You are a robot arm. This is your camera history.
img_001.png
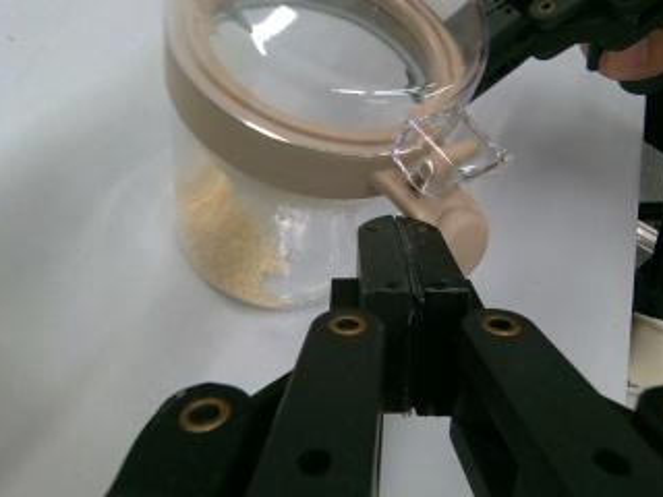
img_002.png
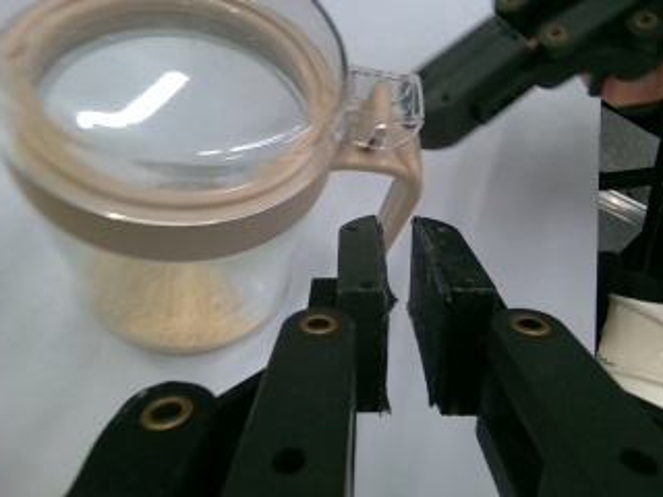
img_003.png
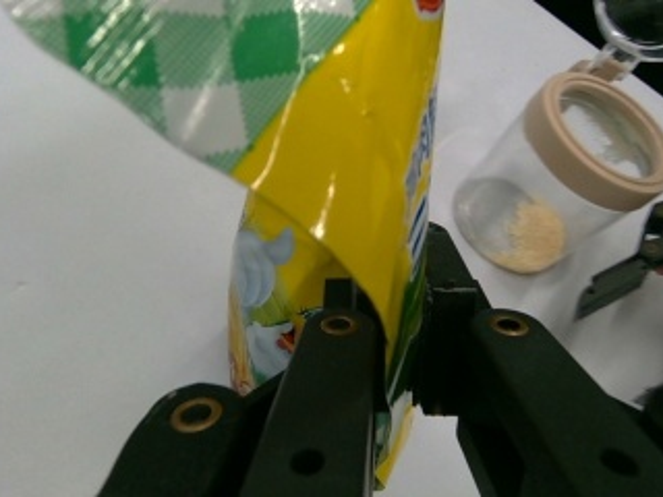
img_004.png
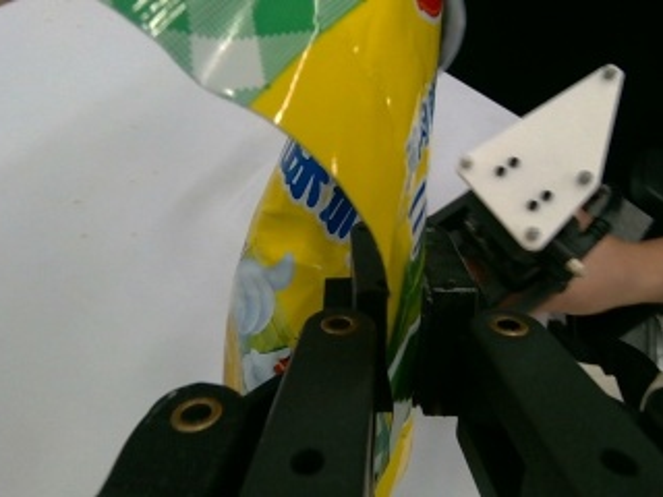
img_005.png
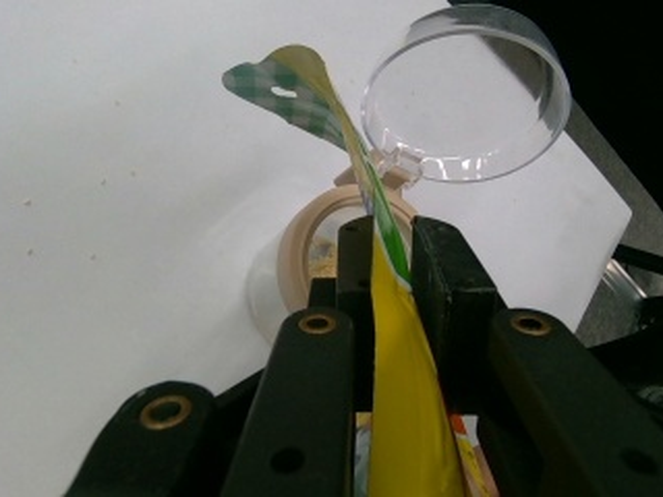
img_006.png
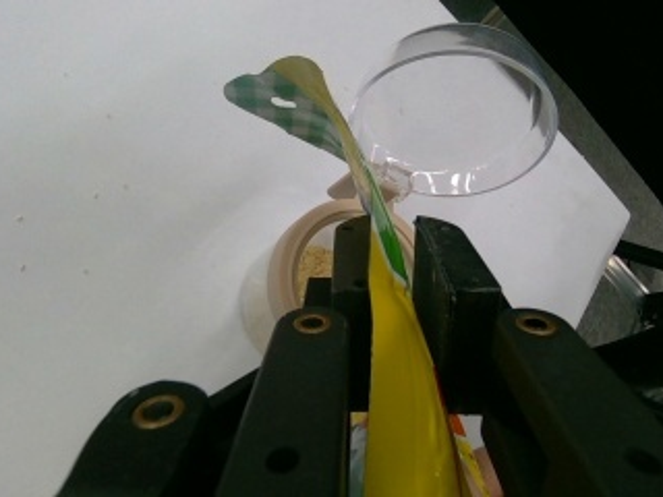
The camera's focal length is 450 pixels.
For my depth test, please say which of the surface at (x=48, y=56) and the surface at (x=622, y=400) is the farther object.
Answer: the surface at (x=48, y=56)
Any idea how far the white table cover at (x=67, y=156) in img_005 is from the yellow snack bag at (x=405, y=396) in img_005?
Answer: approximately 10.0 inches
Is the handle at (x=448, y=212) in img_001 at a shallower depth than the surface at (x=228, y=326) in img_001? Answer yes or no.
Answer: yes
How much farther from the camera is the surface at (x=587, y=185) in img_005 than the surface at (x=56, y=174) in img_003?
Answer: 7.4 inches
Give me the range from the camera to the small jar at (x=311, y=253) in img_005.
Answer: approximately 8.0 inches
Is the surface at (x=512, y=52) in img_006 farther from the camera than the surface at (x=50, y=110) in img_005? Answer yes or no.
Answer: no
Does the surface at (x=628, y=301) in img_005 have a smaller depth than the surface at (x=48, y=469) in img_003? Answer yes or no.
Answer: no
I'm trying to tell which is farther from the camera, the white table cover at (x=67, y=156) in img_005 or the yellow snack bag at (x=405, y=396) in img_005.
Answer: the white table cover
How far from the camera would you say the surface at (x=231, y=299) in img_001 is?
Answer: approximately 6.8 inches
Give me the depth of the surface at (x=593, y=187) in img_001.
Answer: approximately 10.2 inches
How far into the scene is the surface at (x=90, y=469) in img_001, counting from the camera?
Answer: approximately 5.3 inches
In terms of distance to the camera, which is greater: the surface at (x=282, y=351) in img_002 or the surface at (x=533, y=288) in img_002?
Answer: the surface at (x=533, y=288) in img_002
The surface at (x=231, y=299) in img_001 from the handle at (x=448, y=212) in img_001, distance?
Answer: approximately 3.6 inches
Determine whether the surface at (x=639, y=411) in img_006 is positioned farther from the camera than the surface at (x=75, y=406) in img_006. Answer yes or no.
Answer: no
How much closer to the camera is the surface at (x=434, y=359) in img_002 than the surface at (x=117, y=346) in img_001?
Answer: 2.8 inches
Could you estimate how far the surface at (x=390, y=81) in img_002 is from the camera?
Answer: approximately 5.0 inches
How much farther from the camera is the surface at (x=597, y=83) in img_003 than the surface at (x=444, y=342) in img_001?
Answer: 6.1 inches
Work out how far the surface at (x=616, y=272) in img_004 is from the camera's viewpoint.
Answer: approximately 11.4 inches
